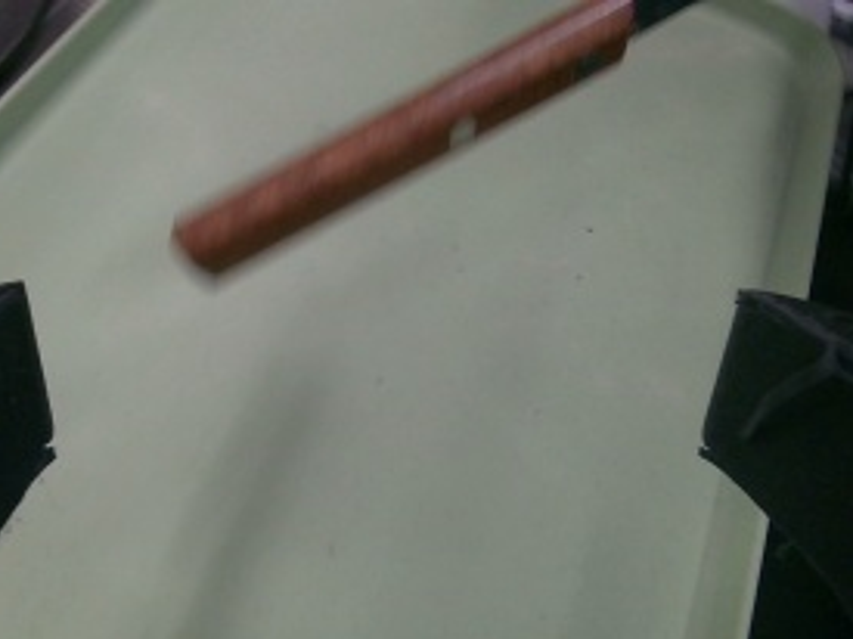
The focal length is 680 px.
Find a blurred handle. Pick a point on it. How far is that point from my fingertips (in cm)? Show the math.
Where the fingertips would meet: at (361, 343), depth ≈ 10.8 cm
Blurred handle: at (404, 131), depth ≈ 13.6 cm
Forward = object depth − fingertip depth = 13.6 − 10.8 = 2.8 cm
Right of the fingertips ≈ 1.0 cm
Down from the fingertips ≈ -4.4 cm
Distance = √(forward² + right² + down²) = √(2.8² + 1.0² + (-4.4)²) = 5.3 cm
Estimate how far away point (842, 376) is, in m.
0.07
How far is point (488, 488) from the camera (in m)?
0.20
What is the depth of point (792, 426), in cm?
7.4
